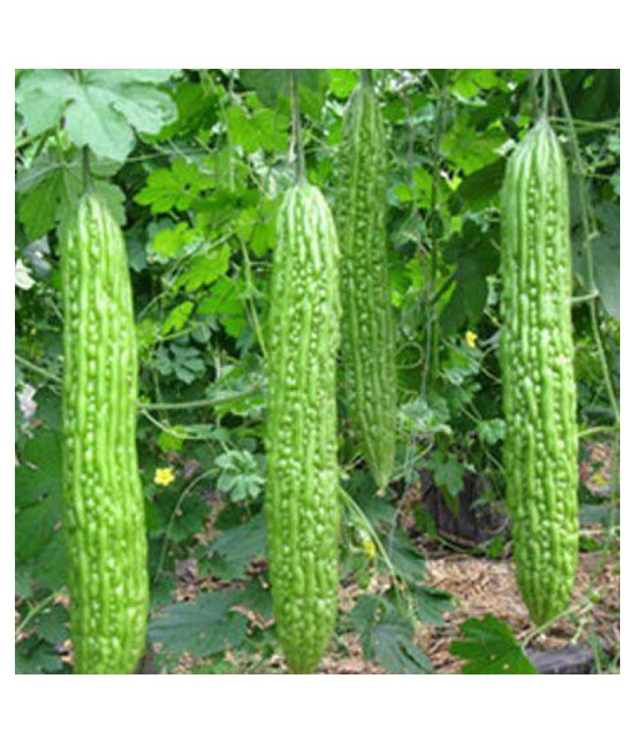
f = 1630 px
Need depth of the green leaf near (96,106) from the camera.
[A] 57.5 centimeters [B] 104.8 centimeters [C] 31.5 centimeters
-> B
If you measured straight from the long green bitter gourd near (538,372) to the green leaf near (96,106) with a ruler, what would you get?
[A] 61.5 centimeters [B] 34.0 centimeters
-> B
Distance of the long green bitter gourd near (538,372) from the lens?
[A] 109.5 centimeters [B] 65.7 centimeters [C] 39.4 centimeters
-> A
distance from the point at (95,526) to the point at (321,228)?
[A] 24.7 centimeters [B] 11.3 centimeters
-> A
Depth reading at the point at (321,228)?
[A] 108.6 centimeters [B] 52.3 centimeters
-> A
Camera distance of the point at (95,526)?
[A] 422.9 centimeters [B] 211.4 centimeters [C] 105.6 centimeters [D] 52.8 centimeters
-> C
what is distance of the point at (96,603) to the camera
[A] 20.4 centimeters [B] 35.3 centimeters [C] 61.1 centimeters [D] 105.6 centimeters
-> D
